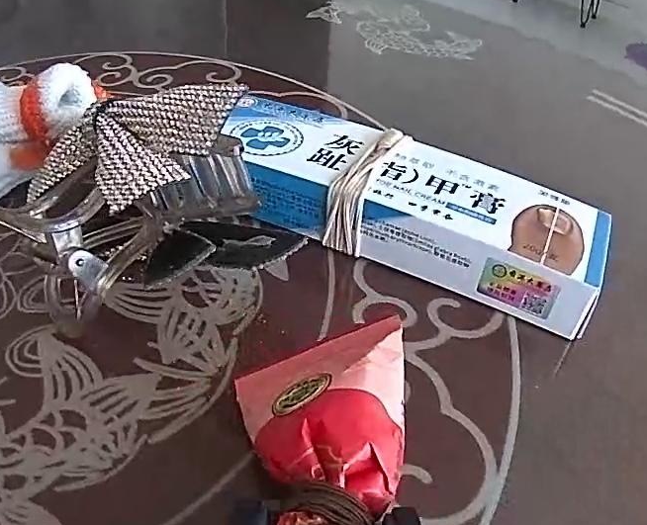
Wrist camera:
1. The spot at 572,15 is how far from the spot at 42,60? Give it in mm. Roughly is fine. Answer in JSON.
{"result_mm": 2618}
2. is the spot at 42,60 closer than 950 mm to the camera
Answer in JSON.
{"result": true}
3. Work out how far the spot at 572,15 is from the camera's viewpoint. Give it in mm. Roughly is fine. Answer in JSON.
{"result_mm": 2425}
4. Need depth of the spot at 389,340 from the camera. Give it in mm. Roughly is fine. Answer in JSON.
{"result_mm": 153}
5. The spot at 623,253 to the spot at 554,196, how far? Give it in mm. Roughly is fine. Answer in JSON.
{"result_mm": 58}
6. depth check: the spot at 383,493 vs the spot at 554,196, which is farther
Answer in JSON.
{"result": "spot at 554,196"}
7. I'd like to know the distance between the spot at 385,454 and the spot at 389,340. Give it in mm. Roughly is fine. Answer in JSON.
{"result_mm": 32}
